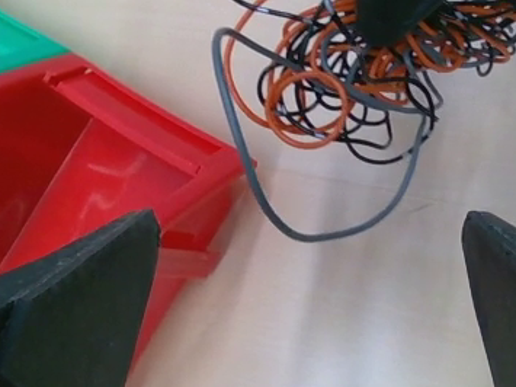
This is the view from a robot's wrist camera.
Q: Determine whether the red plastic bin @ [41, 152] is within 26 cm of the end-effector fingertips. (Y/N)
A: Y
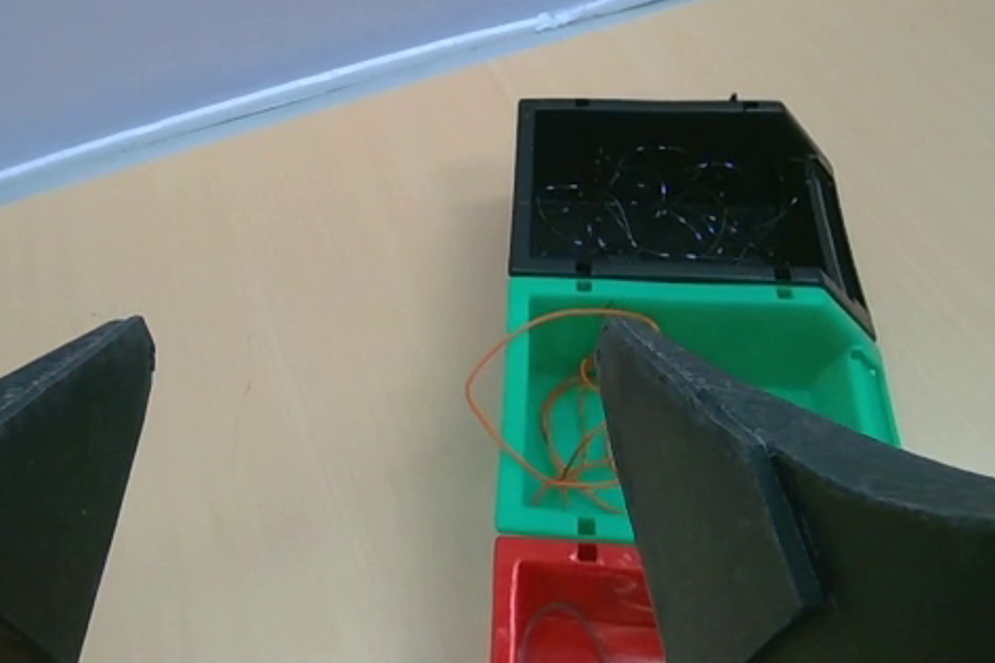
Q: Determine whether the black bin @ [634, 189] is within 26 cm of the end-effector fingertips. (Y/N)
A: N
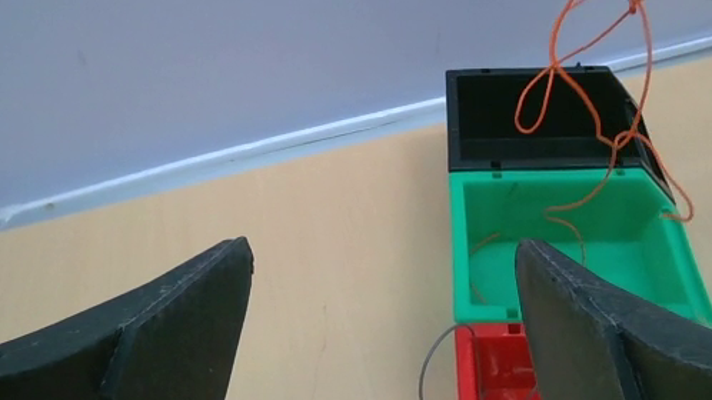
Q: Determine whether the red plastic bin @ [493, 357] is within 10 cm of the end-effector fingertips. (Y/N)
A: N
